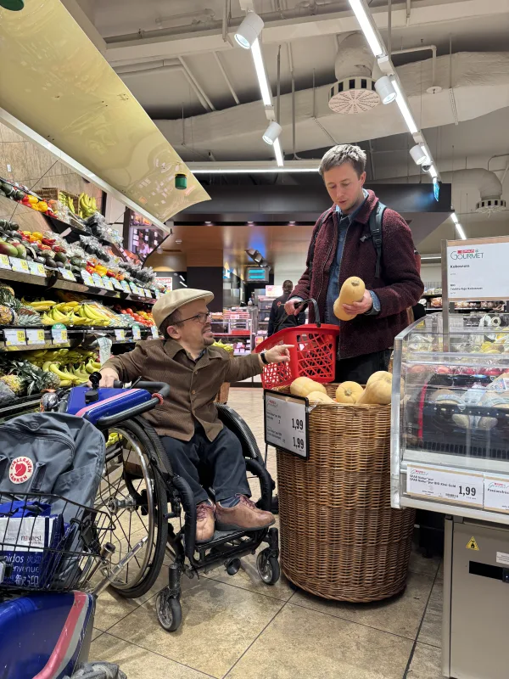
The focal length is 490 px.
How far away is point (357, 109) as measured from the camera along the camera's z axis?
594 centimetres

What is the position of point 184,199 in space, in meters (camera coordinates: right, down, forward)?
(-0.73, -1.45, 5.11)

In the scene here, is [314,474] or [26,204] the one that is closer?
[314,474]

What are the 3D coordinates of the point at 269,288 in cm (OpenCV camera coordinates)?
(40, -135, 1319)

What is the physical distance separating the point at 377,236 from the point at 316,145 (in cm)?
690

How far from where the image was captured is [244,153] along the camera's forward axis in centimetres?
929

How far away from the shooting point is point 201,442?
206 cm

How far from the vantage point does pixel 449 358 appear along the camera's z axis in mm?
1448

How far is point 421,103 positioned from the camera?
6699 millimetres

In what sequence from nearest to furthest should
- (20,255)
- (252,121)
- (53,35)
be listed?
(53,35)
(20,255)
(252,121)

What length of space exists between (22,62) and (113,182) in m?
1.78

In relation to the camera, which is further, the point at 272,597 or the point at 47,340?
the point at 47,340

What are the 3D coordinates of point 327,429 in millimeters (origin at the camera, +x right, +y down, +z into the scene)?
(263, 325, 1786)

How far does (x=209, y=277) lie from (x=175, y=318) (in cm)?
1253

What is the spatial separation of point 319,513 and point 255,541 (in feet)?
0.90

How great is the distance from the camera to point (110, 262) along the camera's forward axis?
4.50 meters

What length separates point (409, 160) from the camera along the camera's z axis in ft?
34.5

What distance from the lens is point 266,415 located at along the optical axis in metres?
2.15

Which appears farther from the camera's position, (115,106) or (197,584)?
(115,106)

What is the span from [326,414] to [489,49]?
6.95m

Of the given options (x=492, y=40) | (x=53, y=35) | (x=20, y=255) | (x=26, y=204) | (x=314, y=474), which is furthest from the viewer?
(x=492, y=40)

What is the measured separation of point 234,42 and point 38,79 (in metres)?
3.13

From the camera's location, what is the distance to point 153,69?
22.8ft
